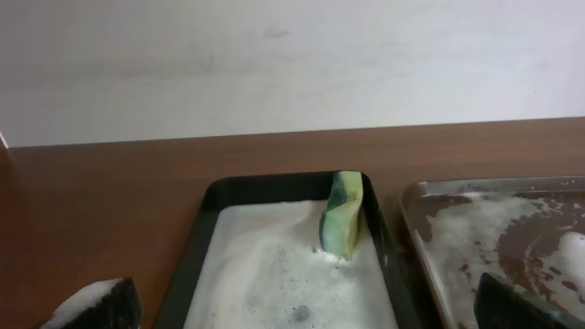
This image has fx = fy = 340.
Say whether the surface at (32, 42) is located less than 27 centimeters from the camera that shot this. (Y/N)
N
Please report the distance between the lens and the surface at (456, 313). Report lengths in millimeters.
269 millimeters
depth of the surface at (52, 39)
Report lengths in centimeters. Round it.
57 centimeters
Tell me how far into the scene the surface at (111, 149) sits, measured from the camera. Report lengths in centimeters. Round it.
62 centimeters
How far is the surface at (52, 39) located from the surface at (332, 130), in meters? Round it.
0.48 meters
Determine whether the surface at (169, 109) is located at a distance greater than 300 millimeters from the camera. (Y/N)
Y
